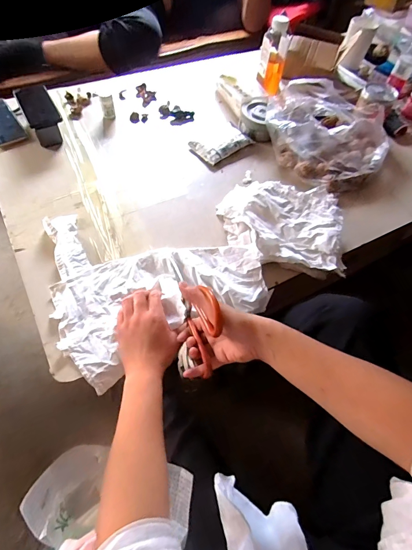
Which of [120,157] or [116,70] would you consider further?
[116,70]

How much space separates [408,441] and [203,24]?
1607 millimetres

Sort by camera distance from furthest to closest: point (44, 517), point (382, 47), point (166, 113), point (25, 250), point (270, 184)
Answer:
point (382, 47), point (166, 113), point (270, 184), point (25, 250), point (44, 517)

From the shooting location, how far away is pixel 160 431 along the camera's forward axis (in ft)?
1.401

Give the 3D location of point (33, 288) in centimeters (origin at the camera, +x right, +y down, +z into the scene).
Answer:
(-29.7, 2.3, 58.1)

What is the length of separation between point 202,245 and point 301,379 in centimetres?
34.3

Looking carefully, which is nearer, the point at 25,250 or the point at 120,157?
the point at 25,250

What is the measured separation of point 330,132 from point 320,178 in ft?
0.411

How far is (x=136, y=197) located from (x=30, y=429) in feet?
2.113

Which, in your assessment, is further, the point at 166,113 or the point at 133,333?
the point at 166,113

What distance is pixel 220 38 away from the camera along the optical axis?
4.338 ft

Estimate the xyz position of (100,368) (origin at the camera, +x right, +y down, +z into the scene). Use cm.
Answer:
(-16.2, 14.5, 52.4)

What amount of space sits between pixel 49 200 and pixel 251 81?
0.587 m

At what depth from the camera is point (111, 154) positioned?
771 millimetres

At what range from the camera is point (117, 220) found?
0.673m

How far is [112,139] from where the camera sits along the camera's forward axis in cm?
80.0

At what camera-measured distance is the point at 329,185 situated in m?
0.736

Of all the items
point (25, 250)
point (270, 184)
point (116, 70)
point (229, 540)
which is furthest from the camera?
point (116, 70)

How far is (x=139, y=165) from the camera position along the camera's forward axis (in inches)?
29.76

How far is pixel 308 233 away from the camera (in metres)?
0.650

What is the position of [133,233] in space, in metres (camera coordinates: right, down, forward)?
(-0.142, -0.081, 0.661)

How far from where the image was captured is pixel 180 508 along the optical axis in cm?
45.6

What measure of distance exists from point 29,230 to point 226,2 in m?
1.248
